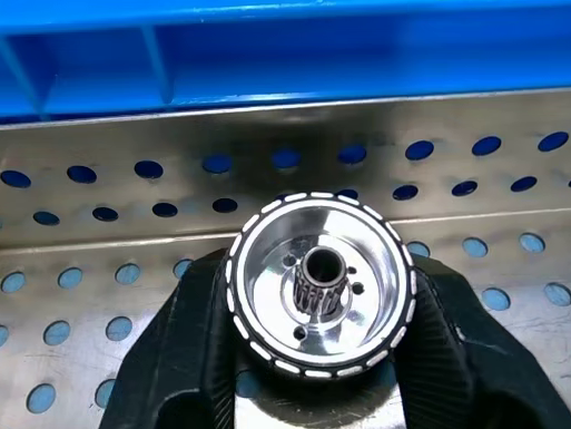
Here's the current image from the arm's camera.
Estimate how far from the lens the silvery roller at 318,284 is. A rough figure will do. Approx. 8 cm.
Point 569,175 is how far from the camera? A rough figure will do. Approx. 11 cm.
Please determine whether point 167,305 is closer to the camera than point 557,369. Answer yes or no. Yes.
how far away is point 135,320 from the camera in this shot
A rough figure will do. Approx. 10 cm.
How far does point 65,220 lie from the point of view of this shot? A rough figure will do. Approx. 11 cm.
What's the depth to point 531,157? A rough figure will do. Approx. 11 cm.
